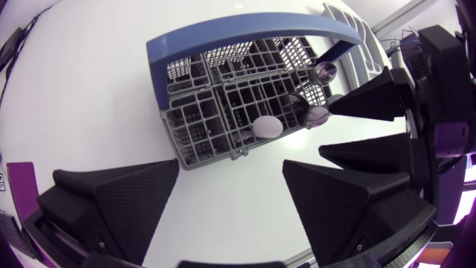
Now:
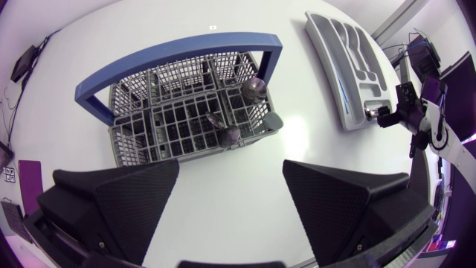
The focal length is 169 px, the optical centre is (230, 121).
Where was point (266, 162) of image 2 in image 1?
[303, 143]
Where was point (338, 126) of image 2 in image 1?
hidden
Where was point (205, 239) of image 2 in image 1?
[251, 227]
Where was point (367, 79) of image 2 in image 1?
[373, 69]
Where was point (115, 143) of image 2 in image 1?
[174, 130]
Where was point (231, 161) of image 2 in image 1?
[274, 143]
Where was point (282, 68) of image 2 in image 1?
hidden
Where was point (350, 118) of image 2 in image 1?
hidden
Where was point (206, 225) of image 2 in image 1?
[252, 213]
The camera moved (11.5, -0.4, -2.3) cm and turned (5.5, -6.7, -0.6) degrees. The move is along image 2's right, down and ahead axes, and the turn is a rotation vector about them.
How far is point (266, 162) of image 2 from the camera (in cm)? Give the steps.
Same point in image 1: (303, 143)
Lens distortion: too large to triangulate
Depth by eye ≈ 31.7 cm
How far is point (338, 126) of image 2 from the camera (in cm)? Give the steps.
Same point in image 1: hidden, so can't triangulate
Depth by eye ≈ 35.7 cm
